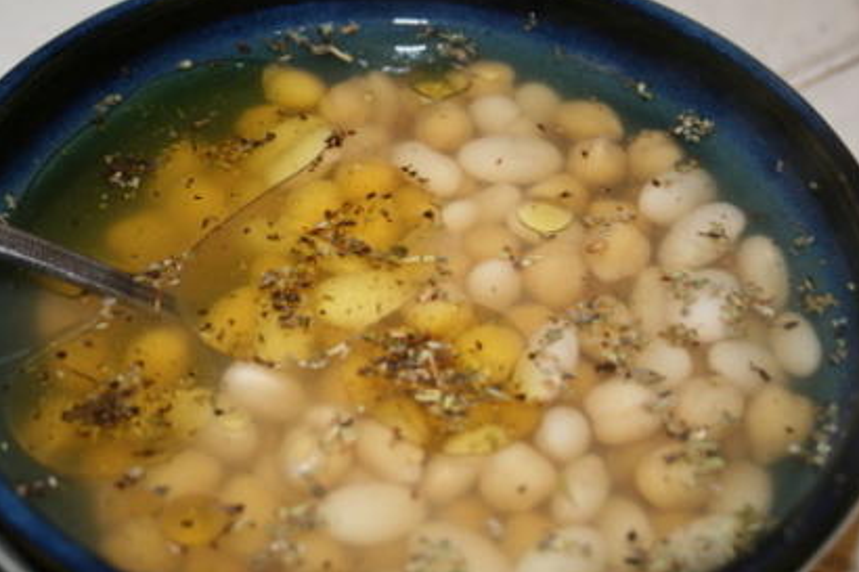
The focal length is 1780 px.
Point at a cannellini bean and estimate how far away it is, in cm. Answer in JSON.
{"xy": [369, 512], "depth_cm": 27.7}
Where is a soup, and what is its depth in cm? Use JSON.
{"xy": [420, 361], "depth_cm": 29.4}
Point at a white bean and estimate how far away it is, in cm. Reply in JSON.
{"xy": [510, 160], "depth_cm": 32.6}
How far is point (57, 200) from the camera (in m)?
0.314
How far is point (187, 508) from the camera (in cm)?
27.6
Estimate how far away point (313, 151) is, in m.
0.328
